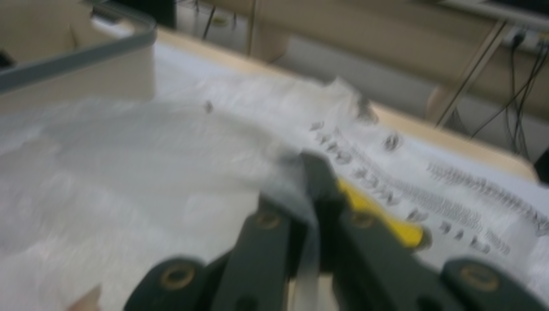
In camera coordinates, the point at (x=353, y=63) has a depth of 7.6 ft.
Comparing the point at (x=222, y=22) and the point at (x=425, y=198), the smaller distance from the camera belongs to the point at (x=425, y=198).
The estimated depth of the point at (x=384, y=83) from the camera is 7.0 ft.
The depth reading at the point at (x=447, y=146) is 1.4 ft.
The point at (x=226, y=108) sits 1.0 ft from the camera.
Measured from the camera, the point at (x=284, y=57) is 7.1 ft away.
